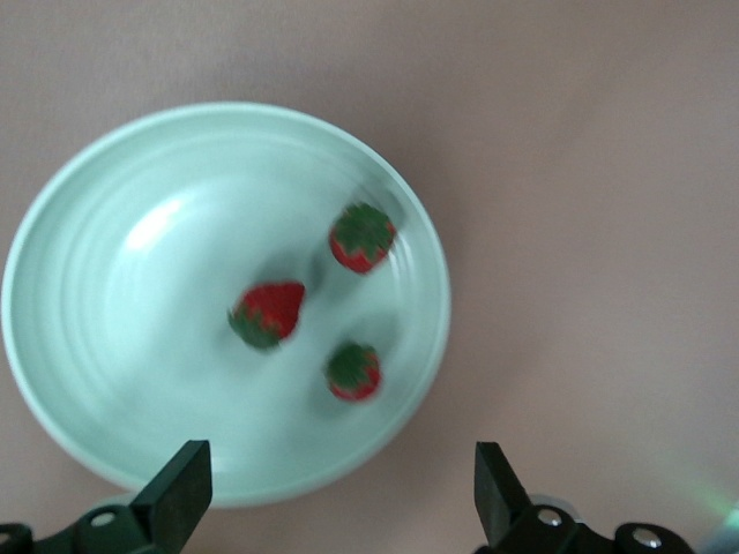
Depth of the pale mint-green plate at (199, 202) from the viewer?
8.3 in or so.

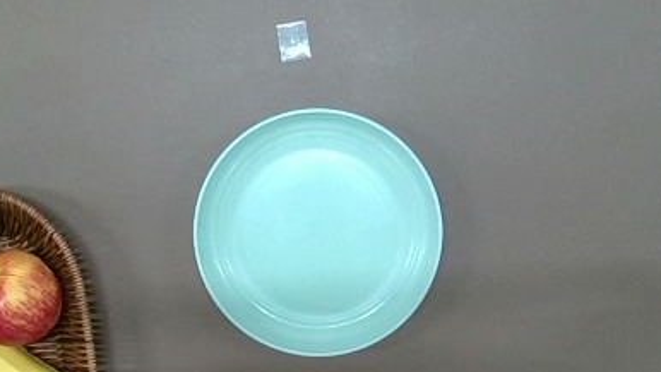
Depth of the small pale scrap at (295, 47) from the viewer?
21.1 in or so.

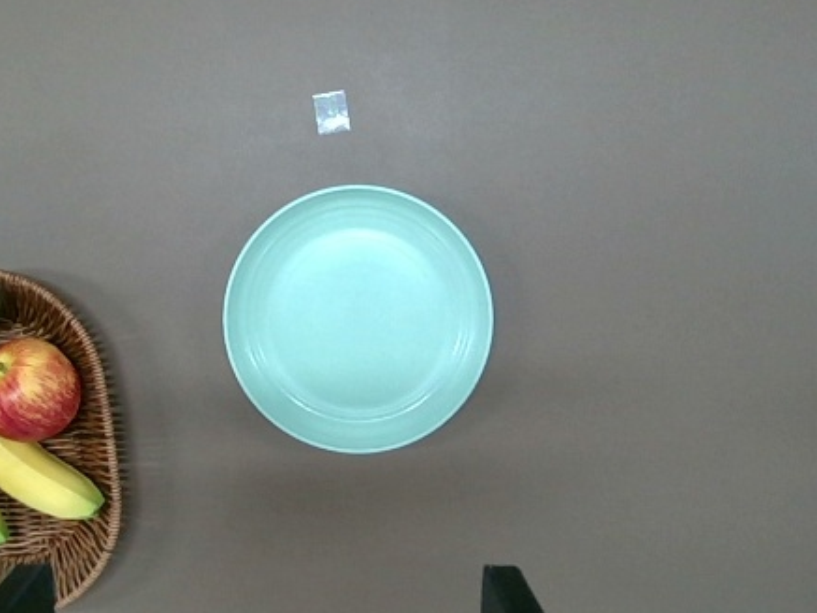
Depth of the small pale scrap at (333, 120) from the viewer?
21.3 in or so.

